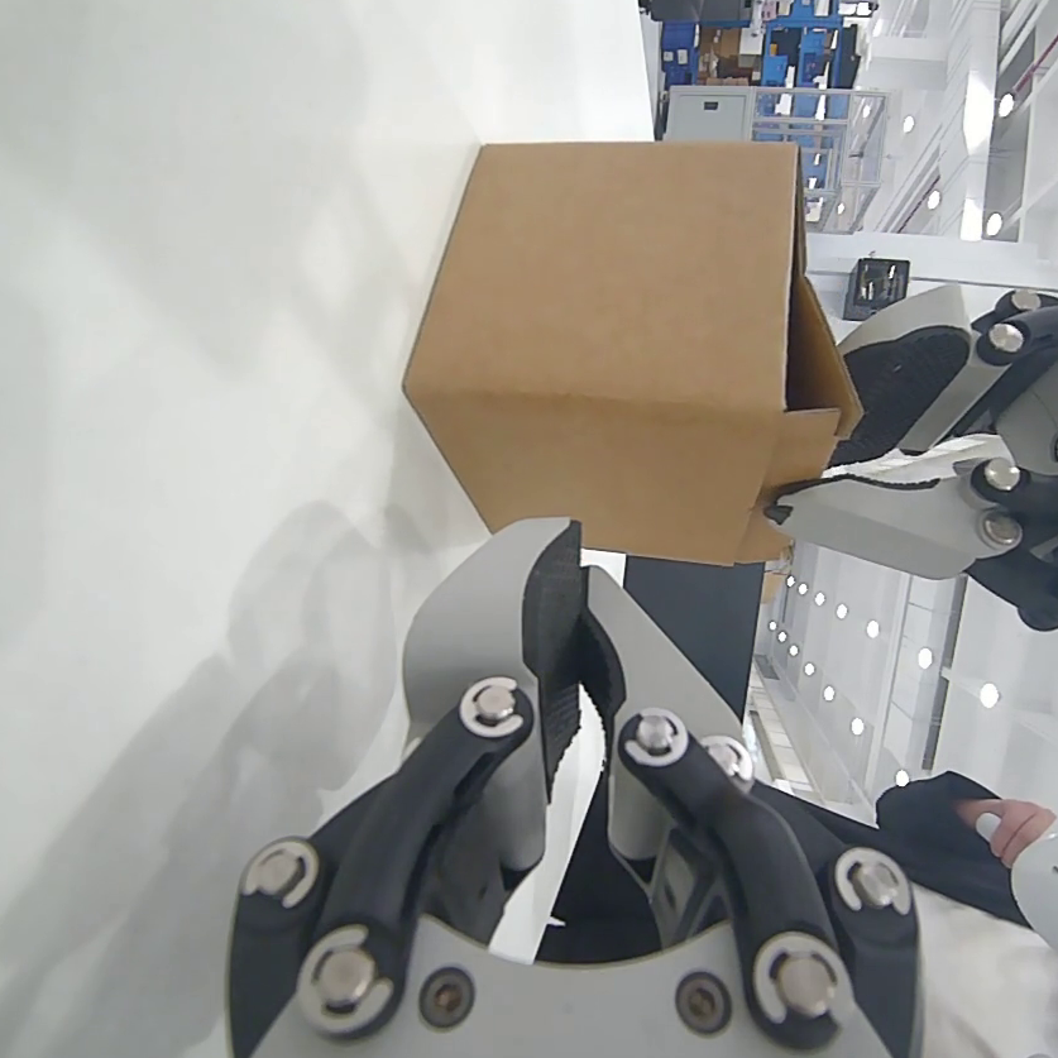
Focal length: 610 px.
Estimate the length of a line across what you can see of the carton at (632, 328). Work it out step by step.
True size ≈ 10.8 cm
Edges: (632, 143), (632, 554)
Apparent size = 554 - 143 = 411 px
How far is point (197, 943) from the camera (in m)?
0.084
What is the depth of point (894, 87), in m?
5.387
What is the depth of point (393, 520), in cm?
13.4
